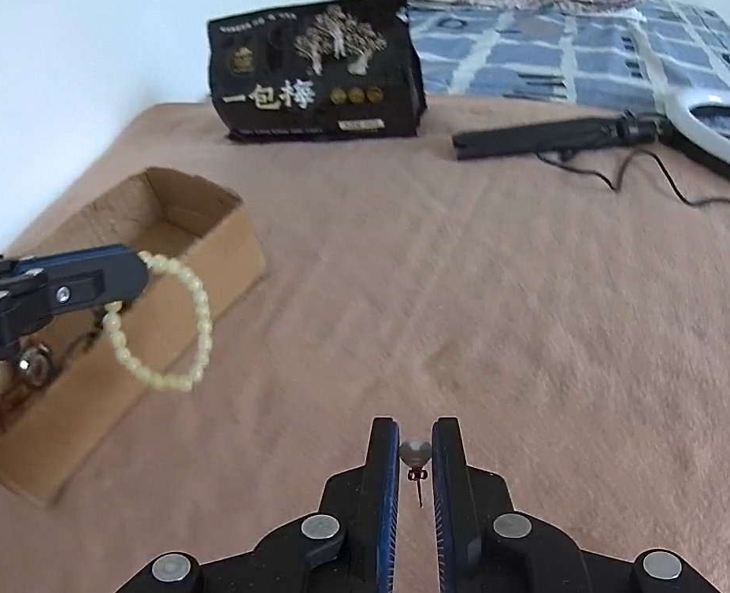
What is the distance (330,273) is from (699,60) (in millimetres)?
791

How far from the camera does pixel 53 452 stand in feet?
0.792

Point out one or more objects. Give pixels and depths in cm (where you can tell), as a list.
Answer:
- earring [416,459]
- bead bracelet [164,327]
- cardboard box [205,247]: 29.6 cm

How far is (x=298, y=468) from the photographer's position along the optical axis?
0.788 feet

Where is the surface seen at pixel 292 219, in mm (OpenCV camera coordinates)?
(-62, -65, 406)

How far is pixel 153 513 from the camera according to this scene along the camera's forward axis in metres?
0.233

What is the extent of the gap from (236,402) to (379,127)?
0.322 meters

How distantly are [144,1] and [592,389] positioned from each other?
0.795 m

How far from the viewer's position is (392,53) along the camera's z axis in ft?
1.416

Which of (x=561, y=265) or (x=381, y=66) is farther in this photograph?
(x=381, y=66)

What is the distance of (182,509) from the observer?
233 mm

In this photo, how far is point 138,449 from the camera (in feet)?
0.871

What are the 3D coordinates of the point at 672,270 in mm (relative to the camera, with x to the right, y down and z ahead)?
(212, -19, 288)

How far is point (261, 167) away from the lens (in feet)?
1.599

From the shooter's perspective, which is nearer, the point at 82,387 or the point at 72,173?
the point at 82,387

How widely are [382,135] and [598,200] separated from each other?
23.2 cm

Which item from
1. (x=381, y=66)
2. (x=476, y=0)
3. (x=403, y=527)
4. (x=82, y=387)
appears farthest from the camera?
(x=476, y=0)

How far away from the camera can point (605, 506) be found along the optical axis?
0.192m
